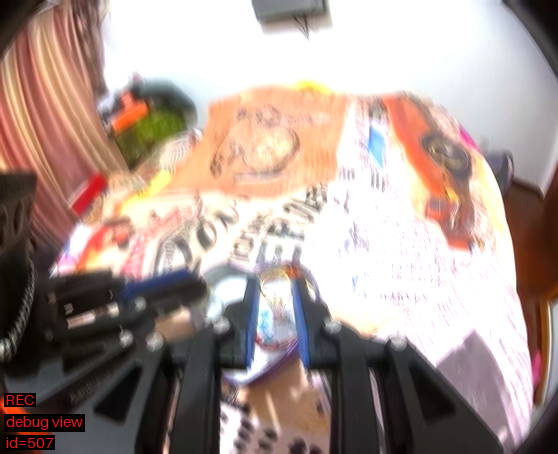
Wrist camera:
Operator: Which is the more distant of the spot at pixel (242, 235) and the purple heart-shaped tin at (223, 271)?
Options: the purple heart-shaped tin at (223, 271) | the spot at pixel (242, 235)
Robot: the spot at pixel (242, 235)
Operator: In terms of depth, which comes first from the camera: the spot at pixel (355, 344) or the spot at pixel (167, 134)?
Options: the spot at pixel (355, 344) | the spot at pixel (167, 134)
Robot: the spot at pixel (355, 344)
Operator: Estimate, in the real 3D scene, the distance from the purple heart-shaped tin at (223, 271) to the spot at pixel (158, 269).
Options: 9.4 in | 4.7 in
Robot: 4.7 in
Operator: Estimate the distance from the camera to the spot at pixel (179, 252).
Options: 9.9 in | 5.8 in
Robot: 9.9 in
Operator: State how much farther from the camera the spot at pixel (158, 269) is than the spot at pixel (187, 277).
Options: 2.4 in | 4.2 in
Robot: 4.2 in
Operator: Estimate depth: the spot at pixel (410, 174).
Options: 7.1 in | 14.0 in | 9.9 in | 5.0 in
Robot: 14.0 in
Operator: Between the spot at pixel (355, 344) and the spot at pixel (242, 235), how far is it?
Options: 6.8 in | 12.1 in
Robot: 6.8 in
